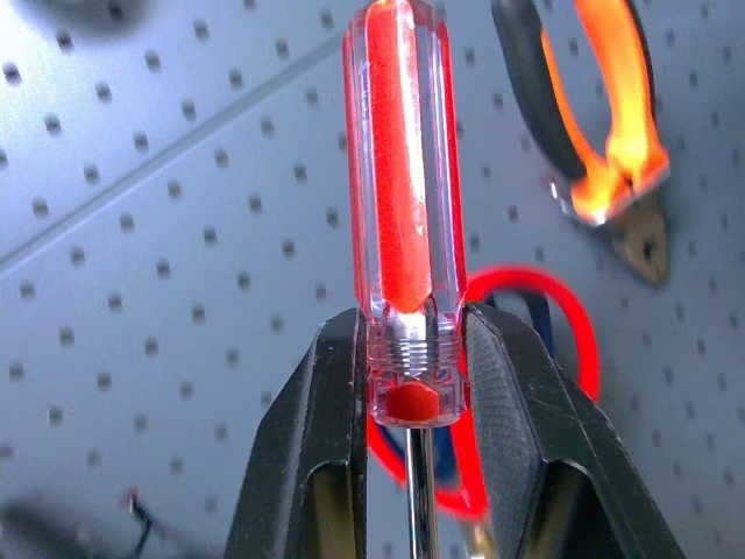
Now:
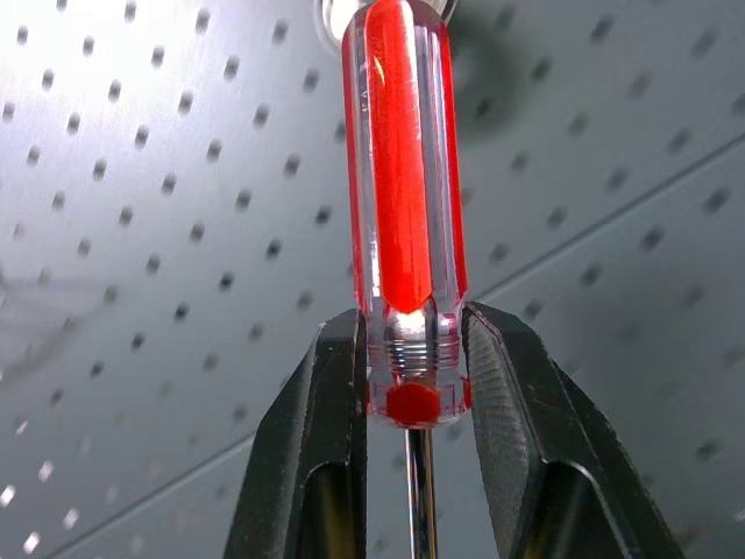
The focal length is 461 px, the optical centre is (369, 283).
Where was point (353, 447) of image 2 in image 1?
on the gripper
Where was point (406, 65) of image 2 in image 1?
moved
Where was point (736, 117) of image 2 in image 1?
hidden
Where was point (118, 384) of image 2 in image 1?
out of view
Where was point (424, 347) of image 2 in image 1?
moved
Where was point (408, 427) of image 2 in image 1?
on the gripper
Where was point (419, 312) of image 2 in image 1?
moved
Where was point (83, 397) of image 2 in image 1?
out of view
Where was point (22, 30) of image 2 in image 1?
out of view
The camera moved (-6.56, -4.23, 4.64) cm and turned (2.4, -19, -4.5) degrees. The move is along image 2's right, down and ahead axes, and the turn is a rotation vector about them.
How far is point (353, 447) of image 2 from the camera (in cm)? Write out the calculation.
Same point in image 1: it moves with the camera, so can't triangulate
Depth ≈ 6.3 cm
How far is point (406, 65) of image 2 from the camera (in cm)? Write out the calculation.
Same point in image 1: it moved, so can't triangulate
Depth ≈ 9.8 cm
